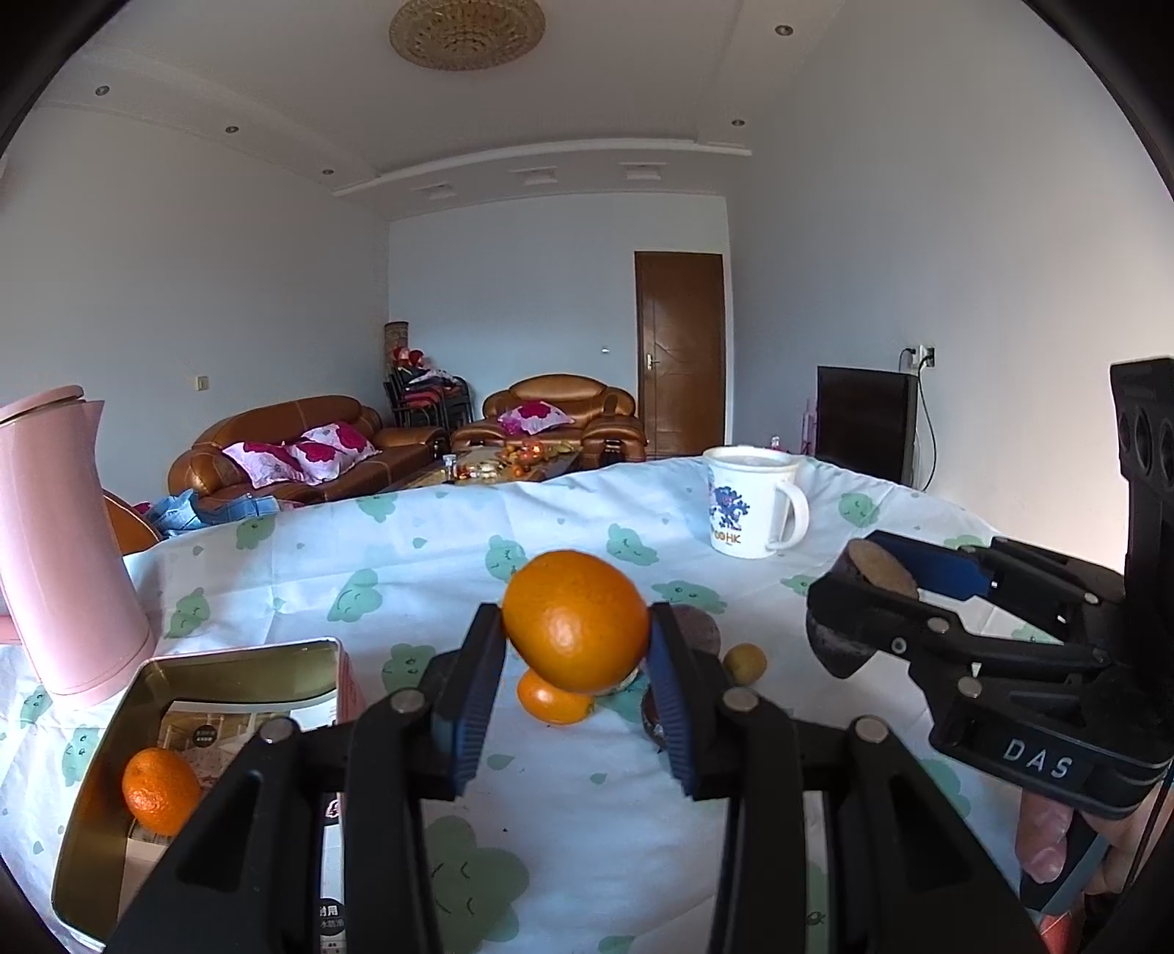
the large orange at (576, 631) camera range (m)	0.10
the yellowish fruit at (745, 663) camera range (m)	0.24
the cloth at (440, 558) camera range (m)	0.40
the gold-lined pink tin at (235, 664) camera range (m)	0.20
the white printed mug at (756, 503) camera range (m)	0.40
